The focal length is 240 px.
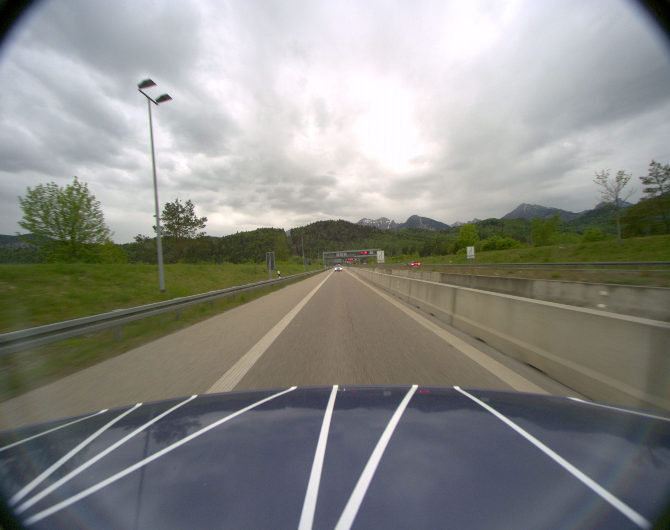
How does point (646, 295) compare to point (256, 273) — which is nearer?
point (646, 295)

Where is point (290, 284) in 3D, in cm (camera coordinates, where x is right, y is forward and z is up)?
(-425, 2203, -152)

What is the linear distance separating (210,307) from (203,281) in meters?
10.1

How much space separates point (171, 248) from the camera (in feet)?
82.1

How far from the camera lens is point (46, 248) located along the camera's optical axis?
16251 millimetres

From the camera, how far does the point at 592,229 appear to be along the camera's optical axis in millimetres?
30065

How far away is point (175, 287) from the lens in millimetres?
13757

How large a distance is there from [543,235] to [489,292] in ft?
132

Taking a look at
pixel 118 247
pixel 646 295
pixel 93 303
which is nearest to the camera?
pixel 646 295

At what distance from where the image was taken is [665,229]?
25128 mm

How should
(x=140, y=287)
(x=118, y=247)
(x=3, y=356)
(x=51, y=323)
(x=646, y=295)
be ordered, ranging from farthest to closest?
(x=118, y=247) → (x=140, y=287) → (x=51, y=323) → (x=646, y=295) → (x=3, y=356)

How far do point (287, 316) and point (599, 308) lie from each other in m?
8.54

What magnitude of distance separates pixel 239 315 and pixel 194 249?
2306 centimetres

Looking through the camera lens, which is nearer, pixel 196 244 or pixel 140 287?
pixel 140 287

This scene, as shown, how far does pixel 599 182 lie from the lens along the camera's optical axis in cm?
2430

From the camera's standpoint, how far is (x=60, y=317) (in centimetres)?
741

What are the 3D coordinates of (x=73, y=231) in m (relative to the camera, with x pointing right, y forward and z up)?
(-18.84, 16.84, 2.59)

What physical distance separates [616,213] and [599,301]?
93.5 feet

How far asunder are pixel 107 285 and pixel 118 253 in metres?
14.8

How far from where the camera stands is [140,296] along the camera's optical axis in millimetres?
10938

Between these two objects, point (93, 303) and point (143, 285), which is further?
point (143, 285)

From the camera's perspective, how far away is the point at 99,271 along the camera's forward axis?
41.9 feet

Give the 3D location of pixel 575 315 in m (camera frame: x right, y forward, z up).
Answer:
(6.43, 6.33, -1.28)
